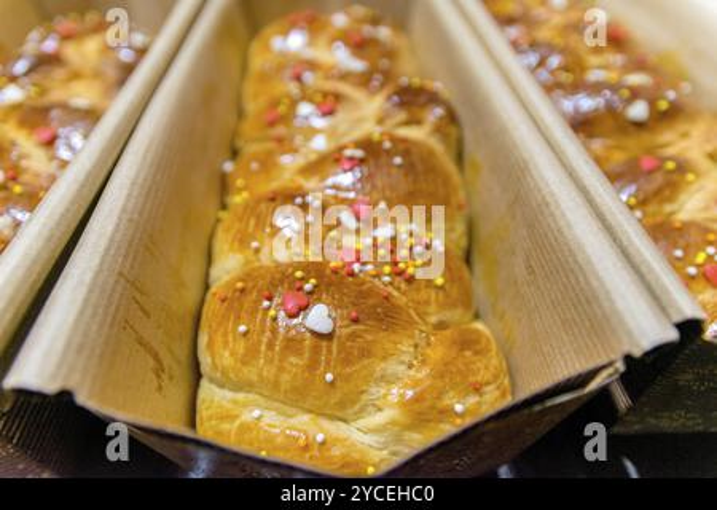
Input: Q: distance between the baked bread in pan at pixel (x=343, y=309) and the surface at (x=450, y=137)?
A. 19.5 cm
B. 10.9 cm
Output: B.
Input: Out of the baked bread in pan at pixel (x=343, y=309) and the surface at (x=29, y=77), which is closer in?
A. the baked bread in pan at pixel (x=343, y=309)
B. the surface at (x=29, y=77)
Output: A.
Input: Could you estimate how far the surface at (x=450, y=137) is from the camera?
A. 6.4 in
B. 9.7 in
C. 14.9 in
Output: C.
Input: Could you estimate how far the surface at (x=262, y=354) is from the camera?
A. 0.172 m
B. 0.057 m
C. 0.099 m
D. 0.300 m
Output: D.
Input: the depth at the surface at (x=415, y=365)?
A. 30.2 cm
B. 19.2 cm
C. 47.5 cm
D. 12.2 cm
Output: A.
